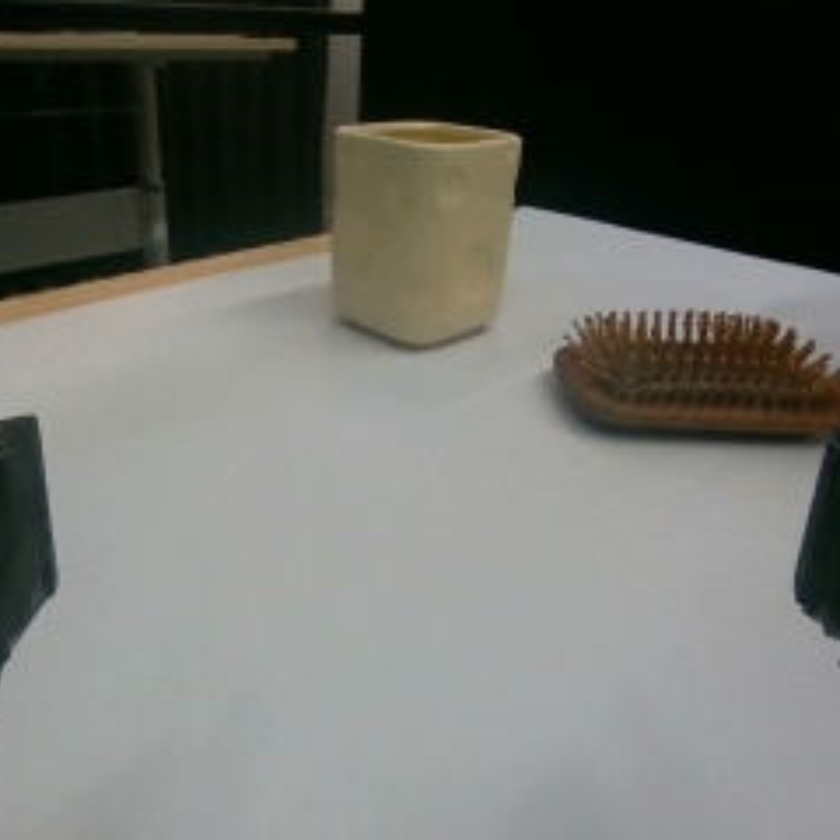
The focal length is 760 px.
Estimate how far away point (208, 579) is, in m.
0.242
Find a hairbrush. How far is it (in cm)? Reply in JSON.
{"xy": [712, 372], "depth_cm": 35.4}
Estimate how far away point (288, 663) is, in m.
0.211
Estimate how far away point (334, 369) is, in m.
0.393
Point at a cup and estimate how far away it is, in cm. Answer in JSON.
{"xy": [421, 173], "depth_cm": 37.3}
